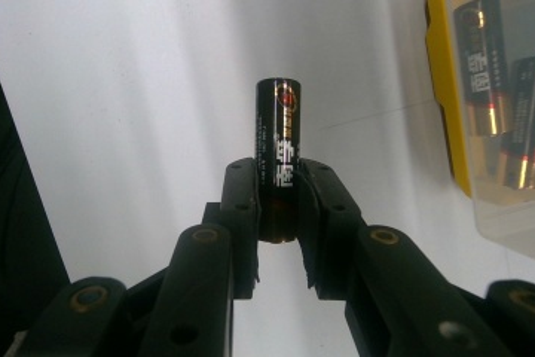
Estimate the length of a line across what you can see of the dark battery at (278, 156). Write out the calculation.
Real span ≈ 4.5 cm
Edge pixels: (278, 78), (278, 241)
Span in the image = 241 - 78 = 163 px
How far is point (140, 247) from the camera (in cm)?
24.4
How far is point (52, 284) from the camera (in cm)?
30.8
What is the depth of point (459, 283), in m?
0.275
